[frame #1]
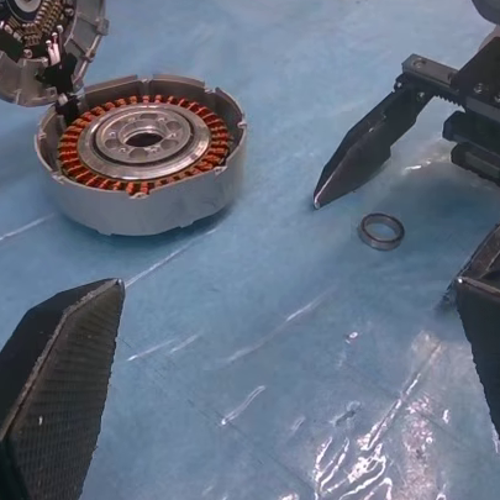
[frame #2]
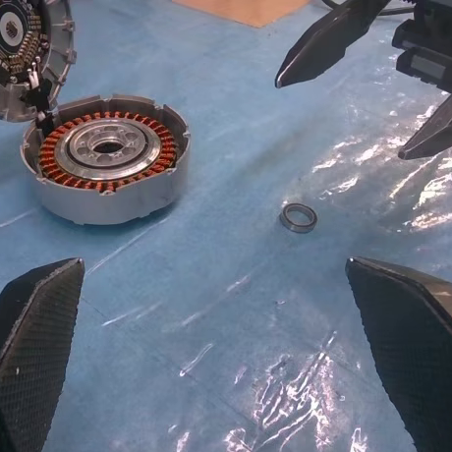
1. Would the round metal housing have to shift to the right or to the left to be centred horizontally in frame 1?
right
